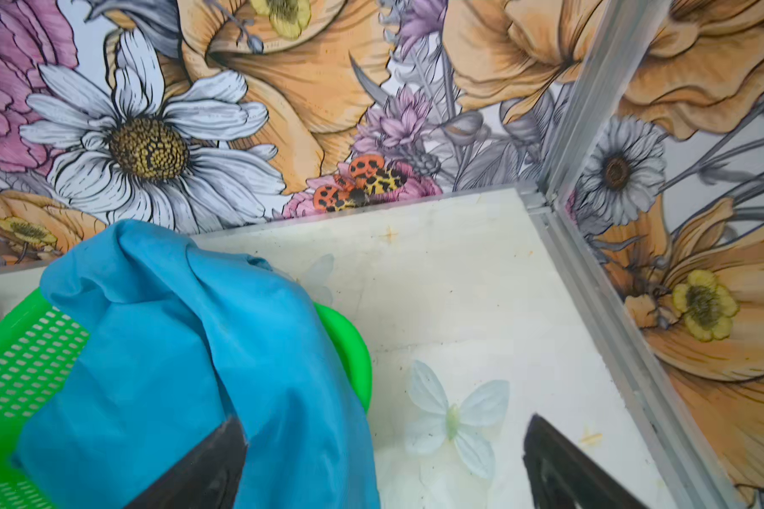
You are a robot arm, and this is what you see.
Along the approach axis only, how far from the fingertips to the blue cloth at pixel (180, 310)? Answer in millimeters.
210 millimeters.
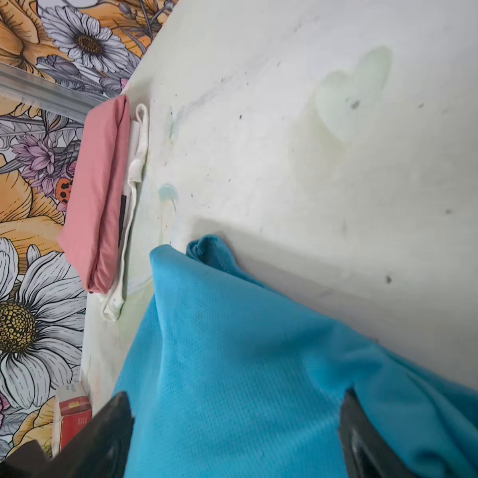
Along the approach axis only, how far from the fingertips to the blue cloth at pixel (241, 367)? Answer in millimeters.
27 millimeters.
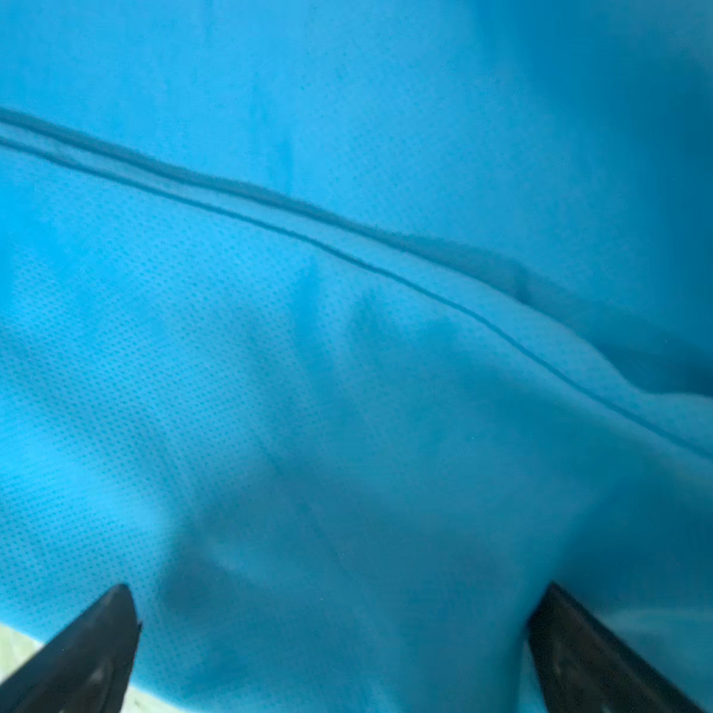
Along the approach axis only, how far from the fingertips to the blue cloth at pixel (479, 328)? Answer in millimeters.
19 millimeters.
